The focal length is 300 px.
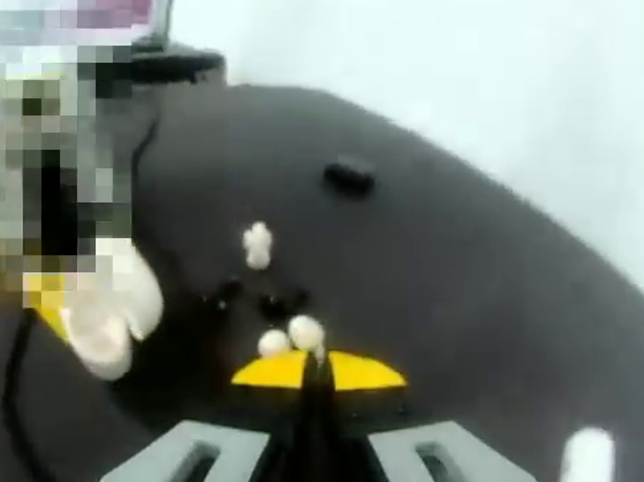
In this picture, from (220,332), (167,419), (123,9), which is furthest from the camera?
(123,9)

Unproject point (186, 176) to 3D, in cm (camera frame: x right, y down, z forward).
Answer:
(-13.0, -6.0, 26.4)

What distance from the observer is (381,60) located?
58.4 cm

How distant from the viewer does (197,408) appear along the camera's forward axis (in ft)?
0.372

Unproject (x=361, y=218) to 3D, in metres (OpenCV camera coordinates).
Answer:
(0.036, -0.020, 0.268)

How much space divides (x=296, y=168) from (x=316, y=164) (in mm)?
32

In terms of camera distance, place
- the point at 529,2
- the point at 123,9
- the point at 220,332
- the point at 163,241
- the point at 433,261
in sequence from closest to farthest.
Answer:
the point at 220,332
the point at 163,241
the point at 433,261
the point at 529,2
the point at 123,9

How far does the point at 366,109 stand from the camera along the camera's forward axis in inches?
26.31

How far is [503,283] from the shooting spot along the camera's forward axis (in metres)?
0.235

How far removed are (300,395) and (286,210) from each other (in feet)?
0.620

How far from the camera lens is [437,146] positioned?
551 mm

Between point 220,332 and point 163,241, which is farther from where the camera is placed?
point 163,241

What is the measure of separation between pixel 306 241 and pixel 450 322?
0.120 m

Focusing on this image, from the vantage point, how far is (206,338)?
0.144 meters

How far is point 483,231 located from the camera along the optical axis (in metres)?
0.304

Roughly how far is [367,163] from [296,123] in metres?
0.154

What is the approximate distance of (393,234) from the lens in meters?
0.260

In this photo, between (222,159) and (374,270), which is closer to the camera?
(374,270)

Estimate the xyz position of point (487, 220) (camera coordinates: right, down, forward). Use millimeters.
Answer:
(202, -22, 330)

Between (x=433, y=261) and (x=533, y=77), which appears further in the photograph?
(x=533, y=77)

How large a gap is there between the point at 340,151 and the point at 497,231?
0.227 metres

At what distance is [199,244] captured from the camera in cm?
19.8

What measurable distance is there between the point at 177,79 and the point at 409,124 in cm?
101.1
